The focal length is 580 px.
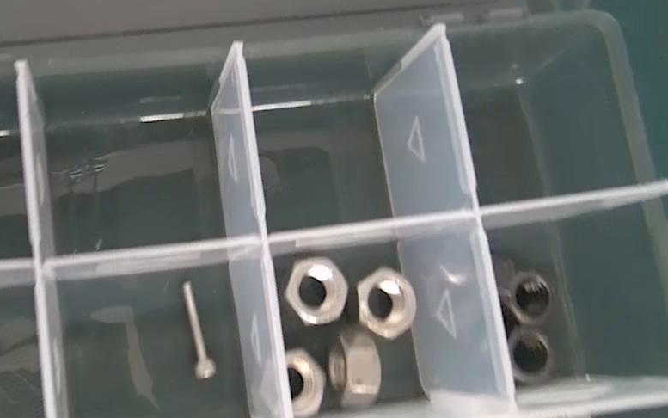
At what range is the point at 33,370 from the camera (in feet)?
0.660

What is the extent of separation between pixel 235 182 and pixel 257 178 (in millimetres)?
26

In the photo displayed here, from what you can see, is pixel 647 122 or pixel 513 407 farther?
pixel 647 122

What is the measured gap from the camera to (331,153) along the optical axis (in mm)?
262

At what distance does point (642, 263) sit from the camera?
0.255 meters

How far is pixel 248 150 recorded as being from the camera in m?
0.193

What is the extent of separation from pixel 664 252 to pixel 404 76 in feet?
0.354

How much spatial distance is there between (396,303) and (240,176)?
0.281 feet

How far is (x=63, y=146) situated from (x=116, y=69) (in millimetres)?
45

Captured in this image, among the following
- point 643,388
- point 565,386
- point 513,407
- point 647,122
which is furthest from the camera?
point 647,122

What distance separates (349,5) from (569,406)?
0.173 m

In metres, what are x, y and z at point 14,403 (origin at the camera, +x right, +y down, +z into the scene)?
(-0.122, 0.070, 0.196)

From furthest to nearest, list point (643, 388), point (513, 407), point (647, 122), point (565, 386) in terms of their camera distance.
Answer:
point (647, 122) → point (565, 386) → point (643, 388) → point (513, 407)

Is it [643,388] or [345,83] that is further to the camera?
[345,83]

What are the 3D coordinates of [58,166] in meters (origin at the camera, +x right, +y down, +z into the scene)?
(-0.112, -0.018, 0.220)

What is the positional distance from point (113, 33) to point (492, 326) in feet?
0.593

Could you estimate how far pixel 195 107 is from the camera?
0.241 meters

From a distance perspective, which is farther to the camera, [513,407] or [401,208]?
[401,208]

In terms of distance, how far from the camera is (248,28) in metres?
0.261

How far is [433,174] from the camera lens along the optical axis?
0.236 metres

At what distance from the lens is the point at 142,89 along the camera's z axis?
0.720ft

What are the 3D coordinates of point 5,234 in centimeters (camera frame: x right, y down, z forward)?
(-13.0, 0.8, 20.7)

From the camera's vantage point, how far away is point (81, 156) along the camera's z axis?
0.224 m
